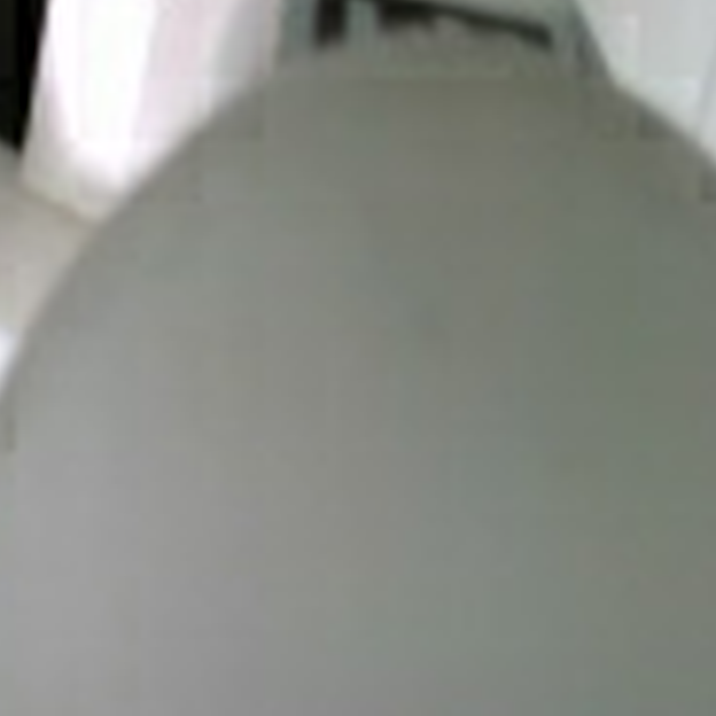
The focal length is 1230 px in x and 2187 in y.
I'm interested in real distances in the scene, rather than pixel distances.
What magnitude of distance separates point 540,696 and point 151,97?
81mm

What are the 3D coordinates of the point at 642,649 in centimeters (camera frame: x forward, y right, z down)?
(5.8, 1.3, 0.8)

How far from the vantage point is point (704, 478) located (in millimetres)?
61

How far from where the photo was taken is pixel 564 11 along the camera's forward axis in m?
0.110

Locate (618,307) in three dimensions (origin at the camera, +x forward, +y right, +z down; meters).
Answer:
(0.062, 0.013, -0.001)

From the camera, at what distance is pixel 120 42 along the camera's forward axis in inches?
7.05

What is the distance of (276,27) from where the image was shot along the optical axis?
103 mm

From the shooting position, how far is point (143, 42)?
0.586 feet

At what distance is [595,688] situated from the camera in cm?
5.7

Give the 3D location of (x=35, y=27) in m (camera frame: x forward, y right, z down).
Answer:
(0.190, -0.050, -0.029)

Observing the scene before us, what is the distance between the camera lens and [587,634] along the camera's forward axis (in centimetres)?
5.8

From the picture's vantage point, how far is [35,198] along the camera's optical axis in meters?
0.188

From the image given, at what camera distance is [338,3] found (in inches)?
4.21
